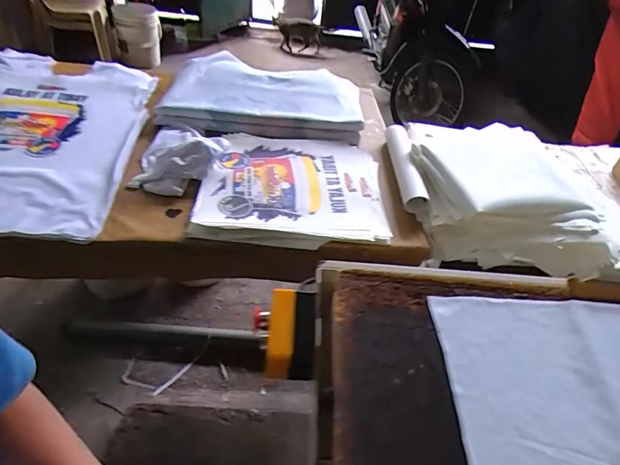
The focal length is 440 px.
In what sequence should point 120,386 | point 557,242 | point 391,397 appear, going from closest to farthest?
point 391,397 < point 557,242 < point 120,386

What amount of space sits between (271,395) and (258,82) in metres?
0.99

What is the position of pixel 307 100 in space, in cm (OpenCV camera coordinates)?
(-0.7, -37.4, 124.6)

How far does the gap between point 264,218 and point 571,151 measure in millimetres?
1139

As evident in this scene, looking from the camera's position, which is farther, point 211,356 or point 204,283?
point 204,283

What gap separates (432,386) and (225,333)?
113.0 cm

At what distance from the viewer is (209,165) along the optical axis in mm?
1007

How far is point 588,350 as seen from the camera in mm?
572

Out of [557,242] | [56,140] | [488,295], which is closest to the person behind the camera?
[488,295]

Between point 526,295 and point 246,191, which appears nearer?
point 526,295

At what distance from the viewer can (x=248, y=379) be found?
146.6 centimetres

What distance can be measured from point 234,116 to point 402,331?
793 millimetres

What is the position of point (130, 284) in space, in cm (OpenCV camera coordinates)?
(-68.0, 19.7, 166.1)

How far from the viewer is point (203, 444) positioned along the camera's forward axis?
1304 millimetres

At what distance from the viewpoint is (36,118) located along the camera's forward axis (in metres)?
1.14

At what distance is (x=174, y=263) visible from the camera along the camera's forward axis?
94.4 cm

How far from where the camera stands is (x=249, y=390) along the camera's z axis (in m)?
1.46

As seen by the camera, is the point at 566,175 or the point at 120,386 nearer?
the point at 566,175

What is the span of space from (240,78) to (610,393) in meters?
1.13

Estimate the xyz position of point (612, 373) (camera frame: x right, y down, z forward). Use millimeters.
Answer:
(382, 178, 554)

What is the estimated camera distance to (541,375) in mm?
545

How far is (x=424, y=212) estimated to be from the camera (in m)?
0.99

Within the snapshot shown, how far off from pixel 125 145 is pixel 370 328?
2.610ft
